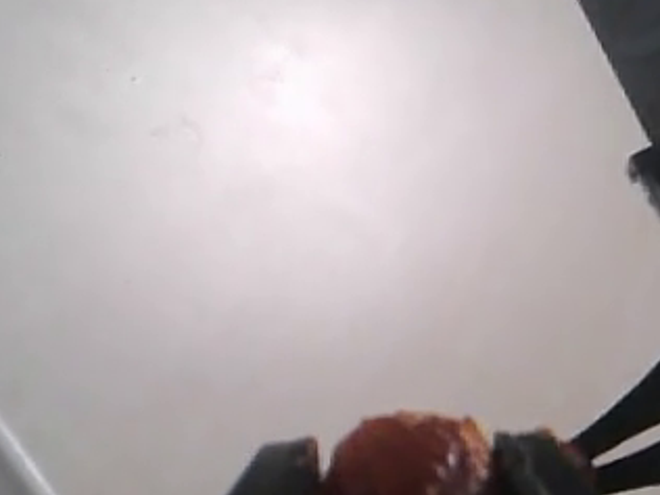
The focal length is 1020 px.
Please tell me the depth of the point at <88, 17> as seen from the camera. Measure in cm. 37.8 centimeters from the camera.
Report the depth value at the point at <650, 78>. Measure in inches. Depth: 72.7 inches.
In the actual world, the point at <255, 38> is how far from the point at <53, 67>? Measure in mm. Looks like 117 millimeters.
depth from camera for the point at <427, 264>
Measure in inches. It's 20.0 inches away.
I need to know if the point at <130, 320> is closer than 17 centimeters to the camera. No
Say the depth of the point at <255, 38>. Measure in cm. The camera is 45.3 centimeters from the point at <255, 38>.
